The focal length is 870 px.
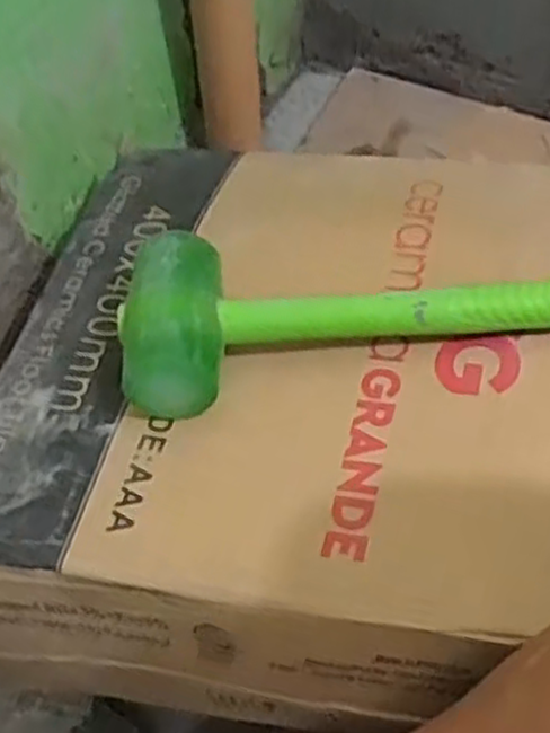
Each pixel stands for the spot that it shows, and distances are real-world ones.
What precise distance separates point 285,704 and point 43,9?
56.8 cm

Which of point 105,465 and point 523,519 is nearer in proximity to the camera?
point 523,519

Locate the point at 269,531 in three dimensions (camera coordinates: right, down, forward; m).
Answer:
(-0.003, 0.095, 0.493)

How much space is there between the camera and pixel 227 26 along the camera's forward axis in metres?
0.846

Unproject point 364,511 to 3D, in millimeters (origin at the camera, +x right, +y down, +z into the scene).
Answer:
(51, 84, 492)

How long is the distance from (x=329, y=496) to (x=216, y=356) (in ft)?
0.362

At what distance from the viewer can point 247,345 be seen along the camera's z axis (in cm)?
56.3

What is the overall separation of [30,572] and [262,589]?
0.136m

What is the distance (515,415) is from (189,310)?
0.206 metres

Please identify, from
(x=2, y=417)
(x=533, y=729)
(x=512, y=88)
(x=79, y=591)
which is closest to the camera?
(x=533, y=729)

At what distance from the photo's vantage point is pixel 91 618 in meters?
0.519

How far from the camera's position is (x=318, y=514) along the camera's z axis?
1.624ft

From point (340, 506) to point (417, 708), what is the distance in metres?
0.132

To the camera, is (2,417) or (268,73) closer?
(2,417)

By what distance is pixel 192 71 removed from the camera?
0.911 metres

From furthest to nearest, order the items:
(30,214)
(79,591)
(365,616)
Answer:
(30,214) → (79,591) → (365,616)

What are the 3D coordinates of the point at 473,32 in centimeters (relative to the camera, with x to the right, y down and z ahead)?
(21.8, -35.9, 98.1)

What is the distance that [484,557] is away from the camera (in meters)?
0.465

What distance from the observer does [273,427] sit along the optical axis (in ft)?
1.765

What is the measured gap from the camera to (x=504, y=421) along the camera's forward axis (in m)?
0.518

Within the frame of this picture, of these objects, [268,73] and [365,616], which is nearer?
[365,616]

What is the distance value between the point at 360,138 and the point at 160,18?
27.3 cm

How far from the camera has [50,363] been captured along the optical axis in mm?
586
